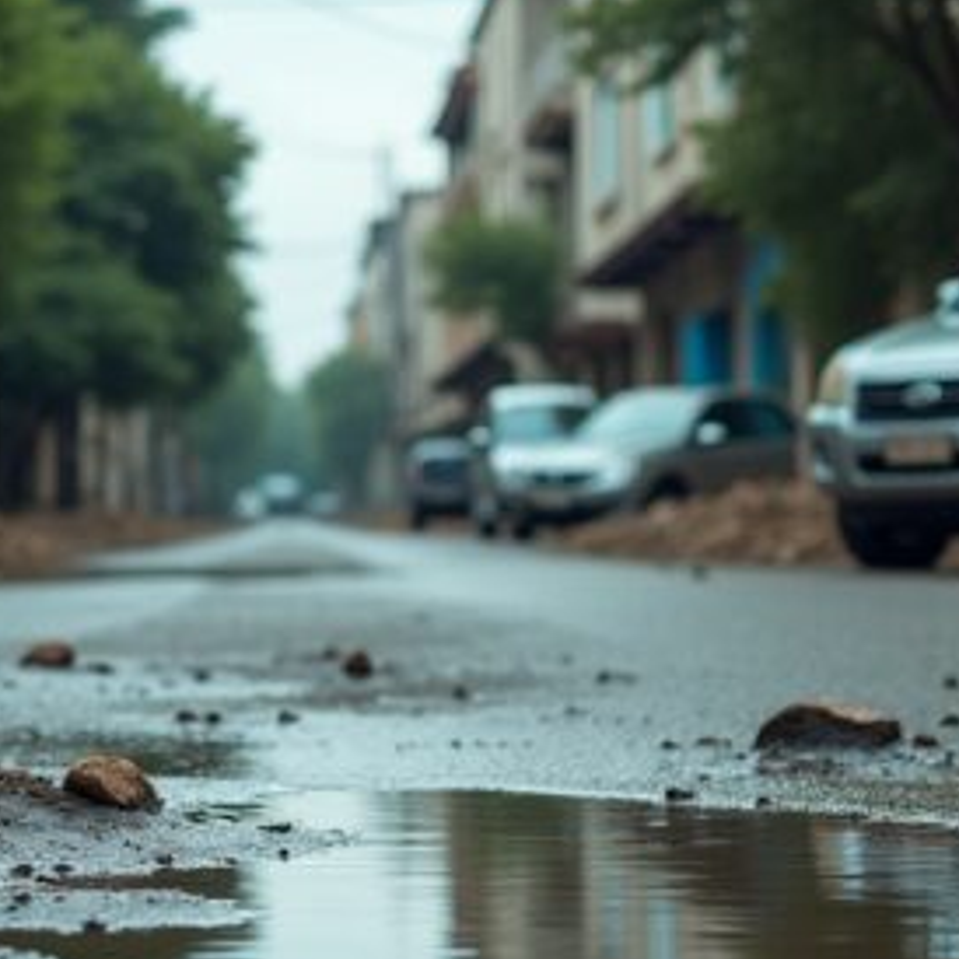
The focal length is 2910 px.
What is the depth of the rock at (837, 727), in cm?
596.5
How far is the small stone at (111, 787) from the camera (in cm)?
489.8
